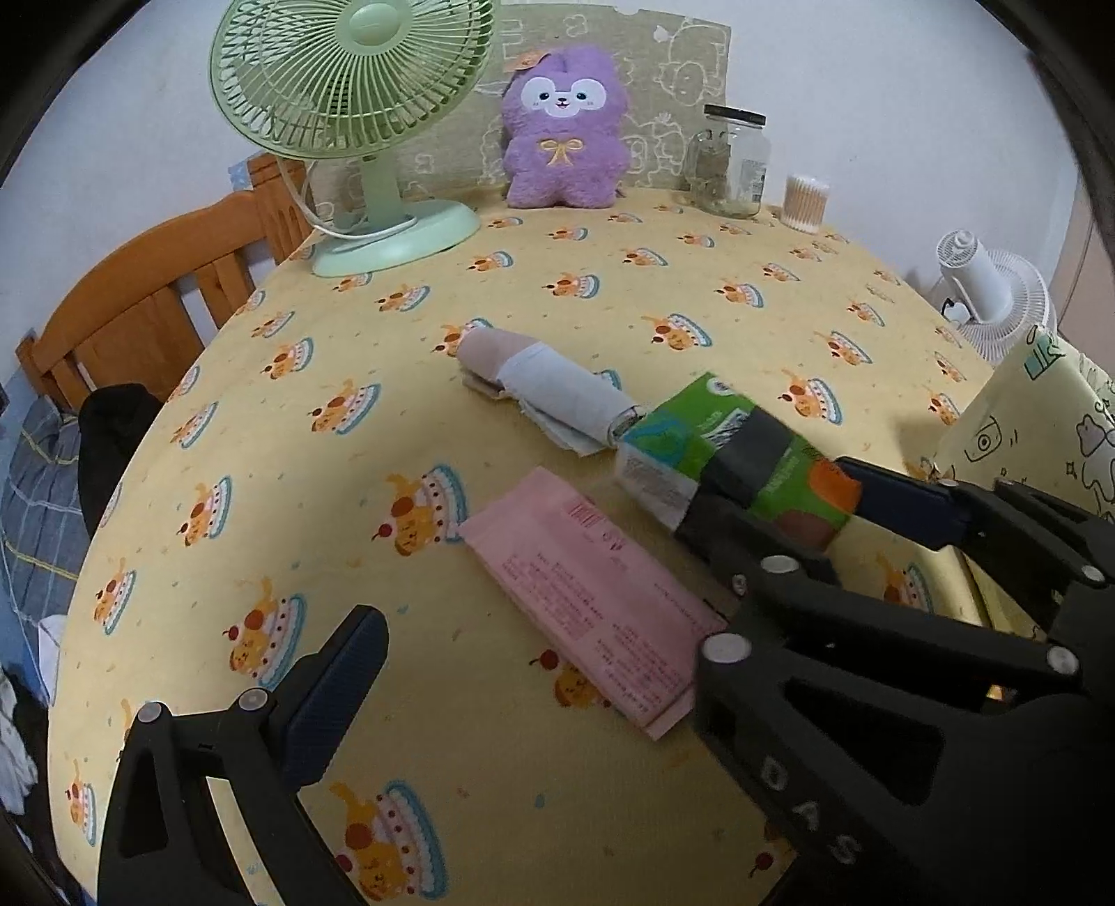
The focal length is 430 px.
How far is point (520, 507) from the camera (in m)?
0.141
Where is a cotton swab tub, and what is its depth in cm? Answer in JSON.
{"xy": [805, 203], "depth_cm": 37.7}
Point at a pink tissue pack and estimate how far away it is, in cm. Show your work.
Location: (593, 607)
Opposite edges: (551, 643), (643, 548)
Size in the image = √((643 - 551)² + (643 - 548)²) = 132 px
True size ≈ 3.9 cm
Distance from the camera = focal length · true size / size in the image = 430 · 3.9 / 132 = 12.7 cm
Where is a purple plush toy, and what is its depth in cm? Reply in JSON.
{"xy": [565, 133], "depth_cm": 33.0}
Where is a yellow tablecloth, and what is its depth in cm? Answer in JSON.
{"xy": [349, 488], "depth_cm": 15.8}
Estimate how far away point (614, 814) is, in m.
0.089
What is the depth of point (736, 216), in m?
0.398
